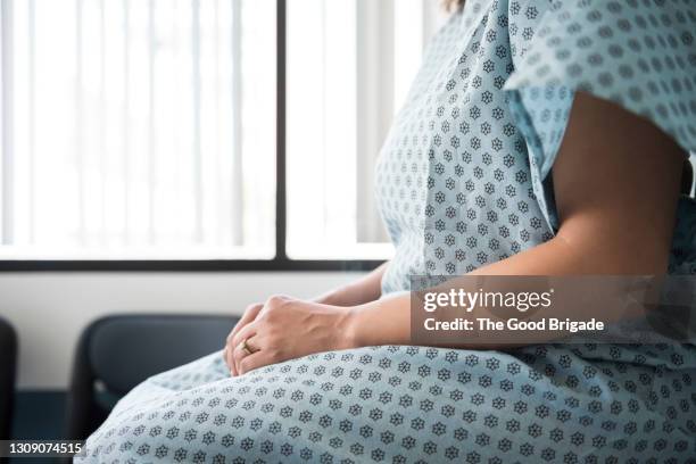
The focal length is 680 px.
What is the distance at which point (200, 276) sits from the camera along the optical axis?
7.64 feet

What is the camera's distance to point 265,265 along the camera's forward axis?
2.36 meters

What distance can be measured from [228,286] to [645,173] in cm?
185

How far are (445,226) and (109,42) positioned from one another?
1.97 m

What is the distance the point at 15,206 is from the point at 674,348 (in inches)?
88.8

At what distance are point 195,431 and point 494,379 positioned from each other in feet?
0.95

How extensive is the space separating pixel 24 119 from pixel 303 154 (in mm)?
966

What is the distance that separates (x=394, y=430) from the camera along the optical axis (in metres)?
0.64

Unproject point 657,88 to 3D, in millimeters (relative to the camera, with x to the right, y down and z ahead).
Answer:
(263, -122, 579)

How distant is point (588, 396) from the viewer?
0.65m

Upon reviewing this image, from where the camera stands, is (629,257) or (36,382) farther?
(36,382)

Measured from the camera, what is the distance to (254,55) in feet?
7.83

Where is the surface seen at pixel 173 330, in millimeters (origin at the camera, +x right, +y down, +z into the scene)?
(-546, 308, 2129)

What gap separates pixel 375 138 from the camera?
2443mm

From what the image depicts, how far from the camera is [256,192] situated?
95.5 inches

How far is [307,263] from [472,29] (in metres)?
1.65

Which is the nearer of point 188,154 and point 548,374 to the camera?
point 548,374

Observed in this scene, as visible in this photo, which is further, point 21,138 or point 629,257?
point 21,138

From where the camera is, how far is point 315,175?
244cm

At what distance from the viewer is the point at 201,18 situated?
2371mm

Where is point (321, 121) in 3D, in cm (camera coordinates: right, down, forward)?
(-10, -40, 243)
